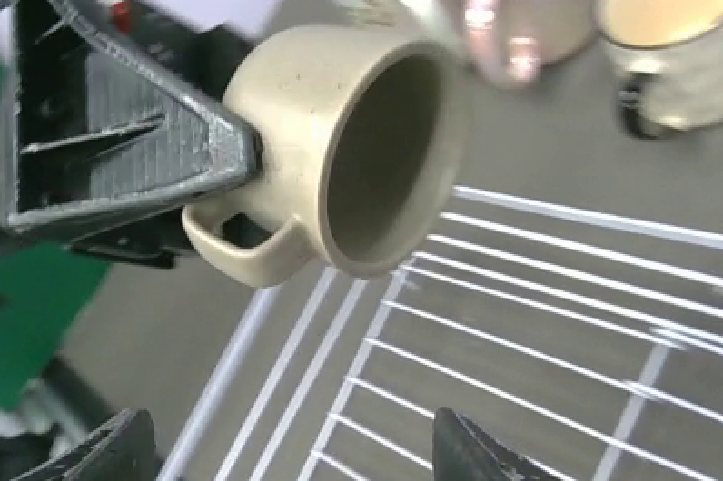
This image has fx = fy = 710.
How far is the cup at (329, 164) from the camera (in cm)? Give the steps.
True span ≈ 6.6 cm
Endpoints: (290, 276), (377, 30)
Span in the image = √((377 − 290)² + (276 − 30)²) = 261 px
Depth = focal length × true span ÷ span in the image = 710 × 6.6 ÷ 261 = 18.0 cm
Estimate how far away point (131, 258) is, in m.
0.260
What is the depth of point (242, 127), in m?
0.182
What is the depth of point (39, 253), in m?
0.770
